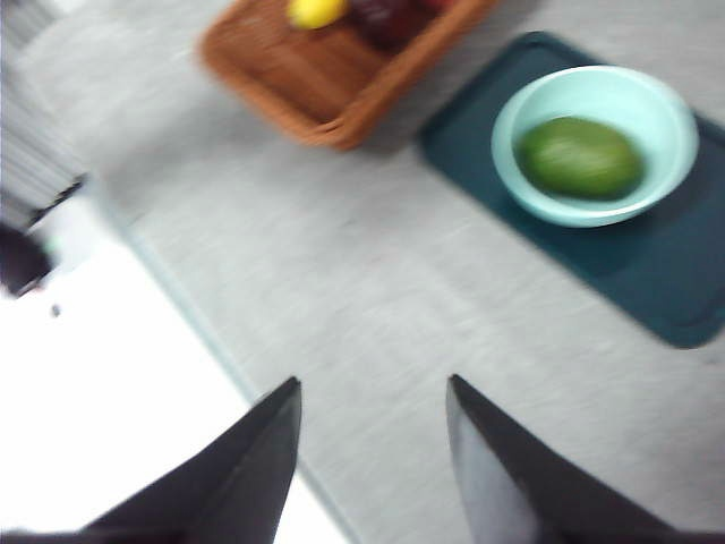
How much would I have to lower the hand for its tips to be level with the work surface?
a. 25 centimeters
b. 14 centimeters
a
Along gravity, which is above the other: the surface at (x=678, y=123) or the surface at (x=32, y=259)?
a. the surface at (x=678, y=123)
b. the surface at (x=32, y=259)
a
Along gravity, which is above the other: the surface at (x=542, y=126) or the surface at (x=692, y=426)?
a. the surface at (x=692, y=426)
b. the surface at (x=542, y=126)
b
